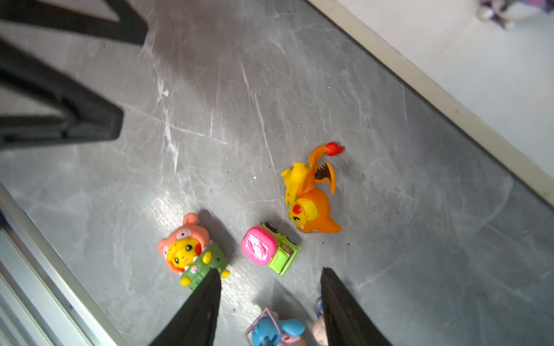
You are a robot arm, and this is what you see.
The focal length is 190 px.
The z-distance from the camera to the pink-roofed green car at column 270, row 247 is 167 mm.
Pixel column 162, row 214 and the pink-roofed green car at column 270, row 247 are 124 mm apart.
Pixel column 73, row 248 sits 208 mm from the camera.
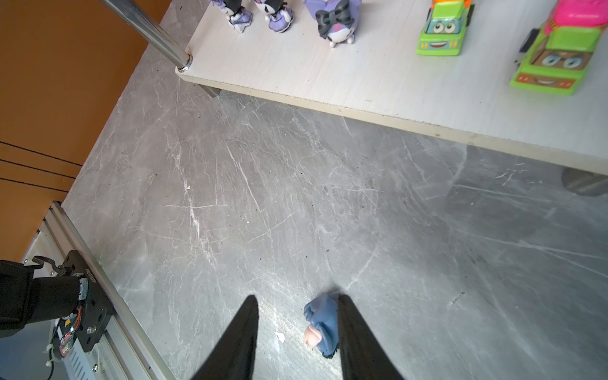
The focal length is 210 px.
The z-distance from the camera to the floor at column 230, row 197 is 310 mm.
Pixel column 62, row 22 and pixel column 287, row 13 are 573 mm apart.
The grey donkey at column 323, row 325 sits 191 mm from the camera.
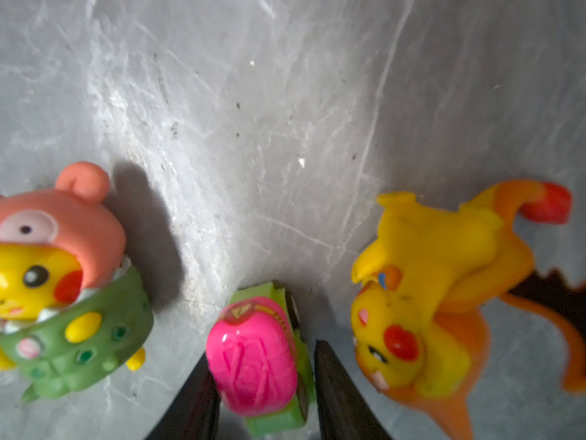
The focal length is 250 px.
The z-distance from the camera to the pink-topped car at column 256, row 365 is 71 mm.
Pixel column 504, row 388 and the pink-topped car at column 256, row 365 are 119 mm apart.
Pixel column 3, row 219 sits 56 mm from the camera.
